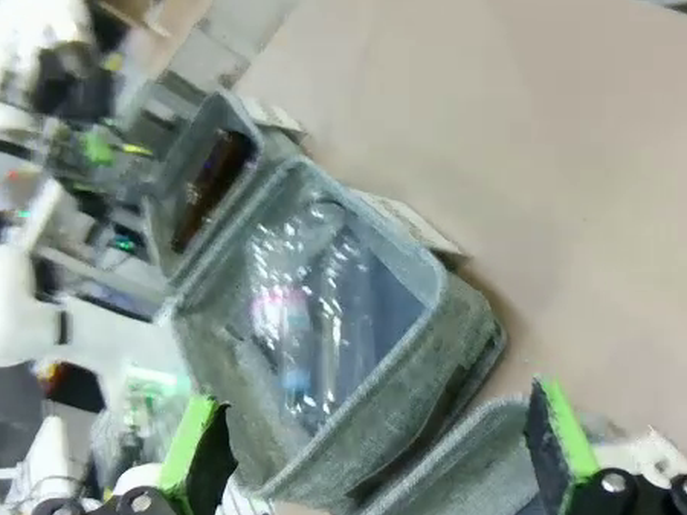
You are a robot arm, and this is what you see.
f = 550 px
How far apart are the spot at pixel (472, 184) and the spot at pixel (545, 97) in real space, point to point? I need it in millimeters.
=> 106 mm or so.
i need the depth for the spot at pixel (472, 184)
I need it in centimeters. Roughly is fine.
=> 49 cm, roughly.
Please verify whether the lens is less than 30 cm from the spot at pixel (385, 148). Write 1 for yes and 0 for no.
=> 0
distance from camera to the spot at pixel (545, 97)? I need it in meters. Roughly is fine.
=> Its depth is about 0.47 m.
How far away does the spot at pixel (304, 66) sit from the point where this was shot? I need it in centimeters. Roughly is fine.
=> 82 cm from the camera.
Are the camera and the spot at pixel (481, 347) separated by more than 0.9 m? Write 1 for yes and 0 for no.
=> 0
